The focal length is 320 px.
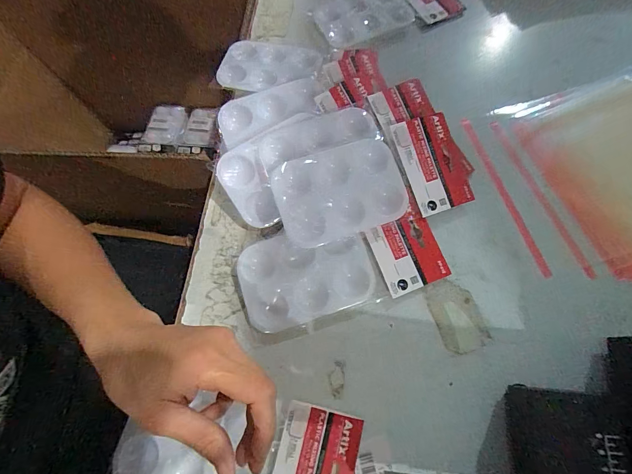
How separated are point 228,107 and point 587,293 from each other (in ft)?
1.356

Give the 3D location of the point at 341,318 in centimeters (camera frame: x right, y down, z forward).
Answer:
(2.6, 7.8, 30.7)

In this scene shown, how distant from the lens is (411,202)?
317 millimetres

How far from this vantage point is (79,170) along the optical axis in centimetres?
55.2

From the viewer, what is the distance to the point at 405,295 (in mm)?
304

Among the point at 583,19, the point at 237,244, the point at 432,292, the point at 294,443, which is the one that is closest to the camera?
the point at 294,443

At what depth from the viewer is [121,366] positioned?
21.1 centimetres

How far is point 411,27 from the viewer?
1.341ft

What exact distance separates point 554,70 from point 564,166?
0.146m

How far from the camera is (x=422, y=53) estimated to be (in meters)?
0.409

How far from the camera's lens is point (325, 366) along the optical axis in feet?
0.973

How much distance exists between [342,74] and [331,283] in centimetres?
23.7

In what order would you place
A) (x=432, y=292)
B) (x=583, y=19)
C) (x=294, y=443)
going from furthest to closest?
(x=583, y=19) > (x=432, y=292) > (x=294, y=443)

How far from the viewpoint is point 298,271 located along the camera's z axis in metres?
0.310

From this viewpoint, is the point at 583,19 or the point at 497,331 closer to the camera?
the point at 497,331

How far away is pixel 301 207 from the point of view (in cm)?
30.4

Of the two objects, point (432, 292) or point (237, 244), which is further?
point (237, 244)

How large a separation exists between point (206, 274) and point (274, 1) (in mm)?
411

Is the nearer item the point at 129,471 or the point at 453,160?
the point at 129,471

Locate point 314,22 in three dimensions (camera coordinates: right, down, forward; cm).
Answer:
(-0.1, -30.6, 44.7)

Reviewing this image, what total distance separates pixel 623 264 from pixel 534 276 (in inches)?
3.48

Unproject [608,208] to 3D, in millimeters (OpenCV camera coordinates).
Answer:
(311, -30, 316)

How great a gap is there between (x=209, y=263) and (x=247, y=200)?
0.077 meters
